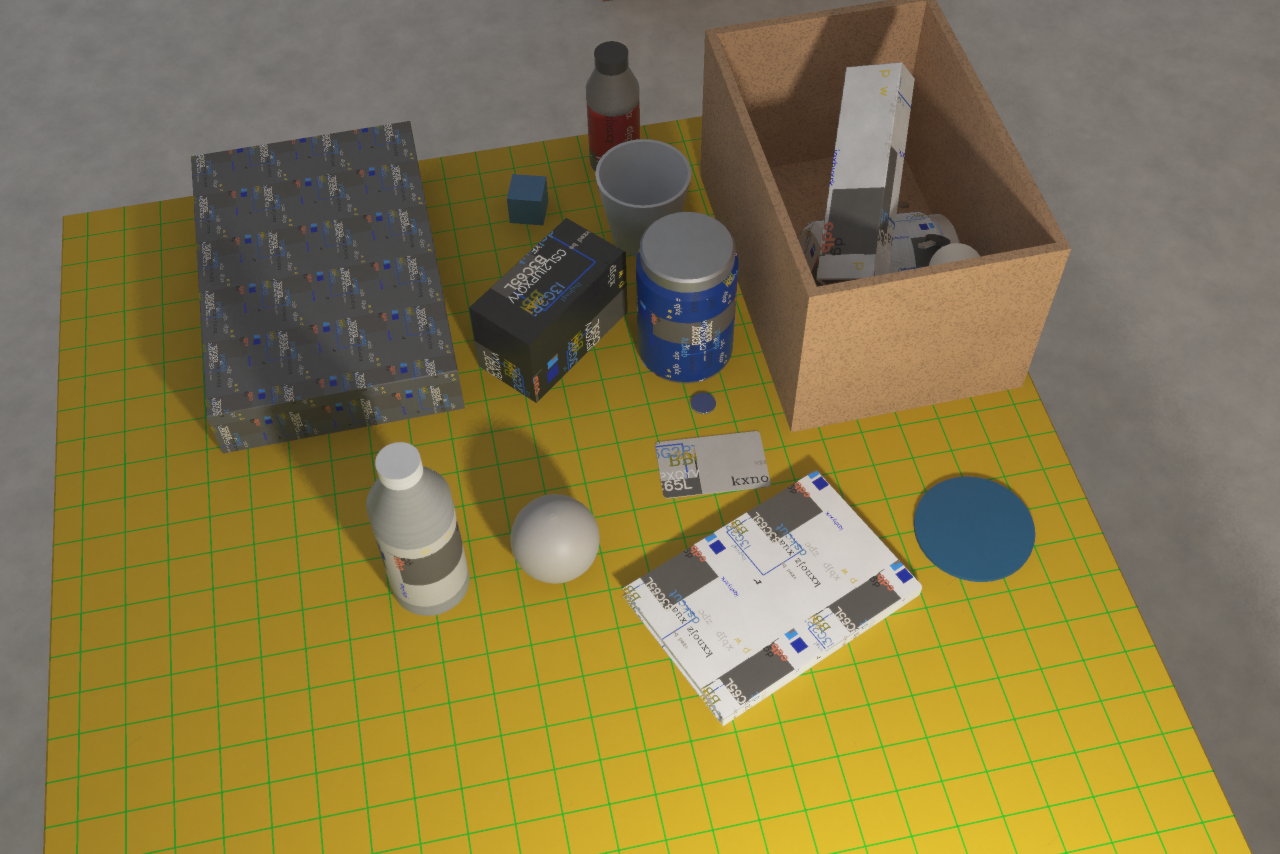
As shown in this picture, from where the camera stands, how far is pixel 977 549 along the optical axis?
1.081 metres

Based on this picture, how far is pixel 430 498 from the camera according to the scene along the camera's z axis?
0.961 meters

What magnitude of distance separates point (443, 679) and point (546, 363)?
0.272 meters

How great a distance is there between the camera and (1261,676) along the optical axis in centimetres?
177.4

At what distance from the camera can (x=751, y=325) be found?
1.215m

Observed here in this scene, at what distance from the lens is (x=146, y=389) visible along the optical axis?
118.3 centimetres

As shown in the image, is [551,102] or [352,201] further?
[551,102]

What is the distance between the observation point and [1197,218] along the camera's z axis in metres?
2.221

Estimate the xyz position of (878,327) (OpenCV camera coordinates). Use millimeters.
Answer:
(179, -75, 1060)

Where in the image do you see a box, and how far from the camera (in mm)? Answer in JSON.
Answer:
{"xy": [866, 173], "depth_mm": 1087}

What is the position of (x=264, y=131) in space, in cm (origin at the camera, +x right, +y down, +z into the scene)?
(-62.7, -49.4, 235.7)

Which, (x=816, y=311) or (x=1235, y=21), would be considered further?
(x=1235, y=21)

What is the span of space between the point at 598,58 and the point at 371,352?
0.327 m

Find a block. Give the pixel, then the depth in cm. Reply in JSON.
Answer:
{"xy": [527, 199], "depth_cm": 126.0}

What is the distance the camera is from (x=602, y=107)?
1.249 m

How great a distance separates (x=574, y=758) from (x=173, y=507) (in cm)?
38.5

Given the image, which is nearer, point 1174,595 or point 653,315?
point 653,315

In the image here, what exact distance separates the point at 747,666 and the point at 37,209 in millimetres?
1704

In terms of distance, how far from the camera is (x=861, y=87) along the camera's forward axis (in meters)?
1.106
